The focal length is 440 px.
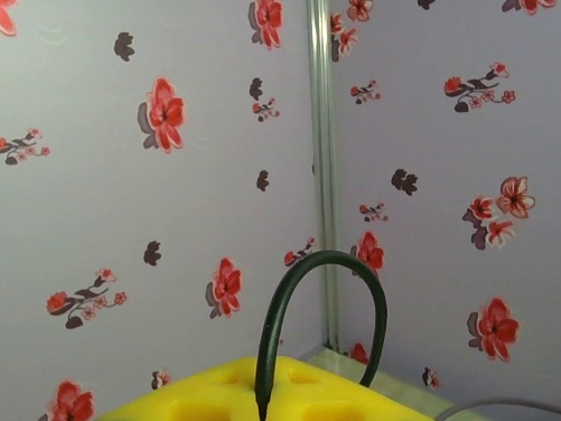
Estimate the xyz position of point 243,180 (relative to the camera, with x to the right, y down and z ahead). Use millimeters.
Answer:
(-71, -57, 844)

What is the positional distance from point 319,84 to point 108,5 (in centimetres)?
45.6

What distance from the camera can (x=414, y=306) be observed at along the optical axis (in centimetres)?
90.5

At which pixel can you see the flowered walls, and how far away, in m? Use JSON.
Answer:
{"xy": [68, 170], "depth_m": 0.617}

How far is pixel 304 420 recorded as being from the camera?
0.07 m

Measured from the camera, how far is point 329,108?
3.120 feet

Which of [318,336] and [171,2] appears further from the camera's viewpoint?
[318,336]

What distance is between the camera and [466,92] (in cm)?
75.9

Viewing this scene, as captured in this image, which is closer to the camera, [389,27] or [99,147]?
[99,147]

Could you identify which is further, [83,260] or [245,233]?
[245,233]

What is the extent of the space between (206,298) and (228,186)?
0.697ft

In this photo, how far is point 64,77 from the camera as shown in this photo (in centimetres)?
60.0

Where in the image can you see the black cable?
(328,259)

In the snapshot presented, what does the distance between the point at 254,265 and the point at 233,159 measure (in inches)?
8.63

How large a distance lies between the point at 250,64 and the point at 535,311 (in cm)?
65.8

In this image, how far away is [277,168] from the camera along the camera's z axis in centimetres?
90.2

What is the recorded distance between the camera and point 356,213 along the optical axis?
96.1cm

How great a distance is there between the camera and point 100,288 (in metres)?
0.67

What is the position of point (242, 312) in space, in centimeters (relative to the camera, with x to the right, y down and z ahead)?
(-7.7, 20.5, 87.7)
